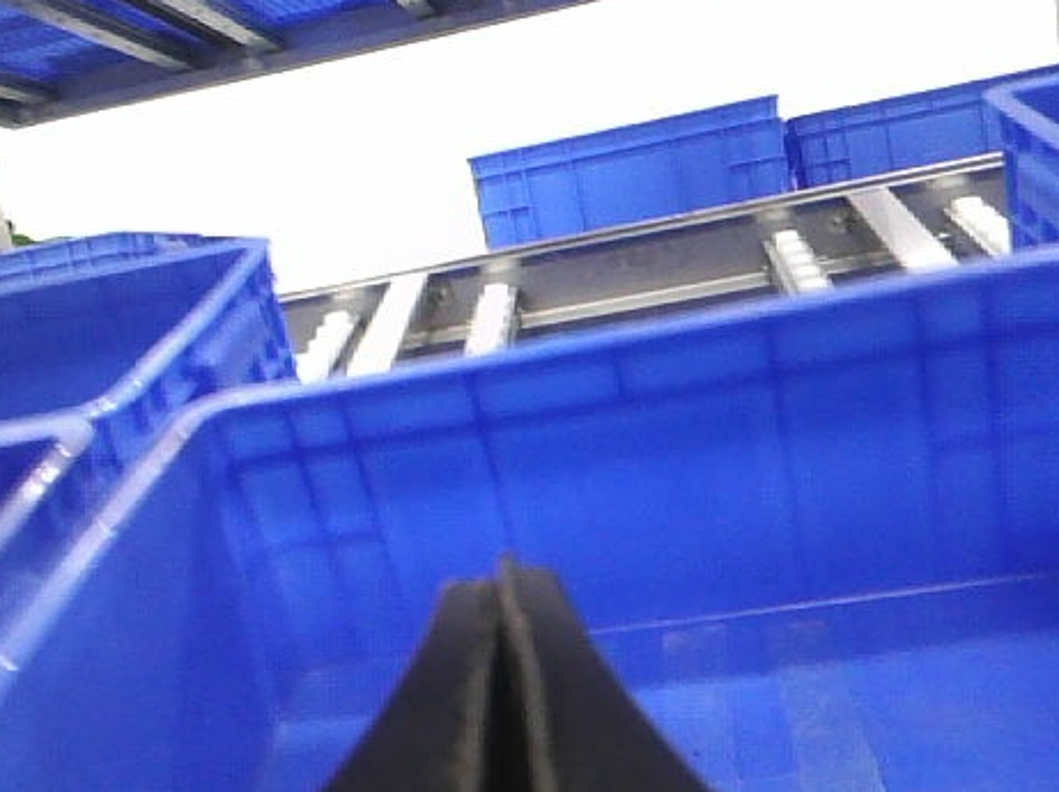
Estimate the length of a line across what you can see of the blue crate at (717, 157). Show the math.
Physical size ≈ 39.4 cm
Edges: (481, 204), (785, 142)
Size in the image = sqrt((785 - 481)^2 + (204 - 142)^2) = 310 px
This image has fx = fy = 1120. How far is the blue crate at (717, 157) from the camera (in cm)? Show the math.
Depth = focal length * physical size / size in the image = 1120 * 39.4 / 310 = 142.3 cm
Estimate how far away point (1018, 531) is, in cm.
52.2
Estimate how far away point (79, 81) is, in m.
2.105
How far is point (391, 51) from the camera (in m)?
2.005
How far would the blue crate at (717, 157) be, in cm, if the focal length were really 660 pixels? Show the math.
Depth = focal length * physical size / size in the image = 660 * 39.4 / 310 = 83.9 cm
